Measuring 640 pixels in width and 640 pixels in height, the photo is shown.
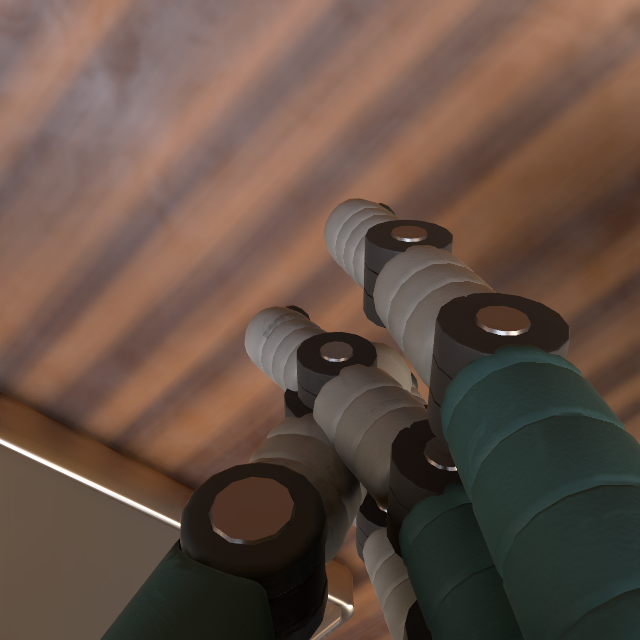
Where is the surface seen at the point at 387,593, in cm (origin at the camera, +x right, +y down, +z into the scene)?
(1.4, 5.9, 12.8)

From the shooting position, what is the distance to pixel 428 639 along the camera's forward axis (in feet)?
0.374

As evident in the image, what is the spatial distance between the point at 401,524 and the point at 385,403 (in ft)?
0.066

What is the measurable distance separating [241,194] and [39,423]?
189 millimetres

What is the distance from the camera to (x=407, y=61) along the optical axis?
0.268 meters

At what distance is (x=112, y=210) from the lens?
0.998 feet

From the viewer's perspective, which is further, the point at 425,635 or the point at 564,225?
the point at 564,225

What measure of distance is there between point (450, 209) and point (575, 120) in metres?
0.069

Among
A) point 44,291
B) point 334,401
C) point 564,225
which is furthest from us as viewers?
point 44,291

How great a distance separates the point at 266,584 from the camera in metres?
0.086

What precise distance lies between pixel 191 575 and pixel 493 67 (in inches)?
10.14

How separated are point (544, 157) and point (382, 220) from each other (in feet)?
0.677

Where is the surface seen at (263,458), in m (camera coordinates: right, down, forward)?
(-0.010, 0.025, 0.106)

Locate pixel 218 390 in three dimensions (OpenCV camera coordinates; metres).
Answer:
(-0.061, 0.043, 0.361)

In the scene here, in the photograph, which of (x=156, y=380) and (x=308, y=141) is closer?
(x=308, y=141)

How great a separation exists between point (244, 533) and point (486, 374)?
44 mm

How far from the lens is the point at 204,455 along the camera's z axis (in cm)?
38.7

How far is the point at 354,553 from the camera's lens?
1.426 feet

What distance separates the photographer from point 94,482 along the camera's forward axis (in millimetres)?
354

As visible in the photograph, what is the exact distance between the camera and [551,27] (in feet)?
0.857

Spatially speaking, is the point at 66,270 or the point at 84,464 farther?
the point at 84,464

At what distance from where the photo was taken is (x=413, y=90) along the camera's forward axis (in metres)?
0.275

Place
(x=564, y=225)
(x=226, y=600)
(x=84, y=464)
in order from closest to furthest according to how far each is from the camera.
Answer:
(x=226, y=600), (x=564, y=225), (x=84, y=464)
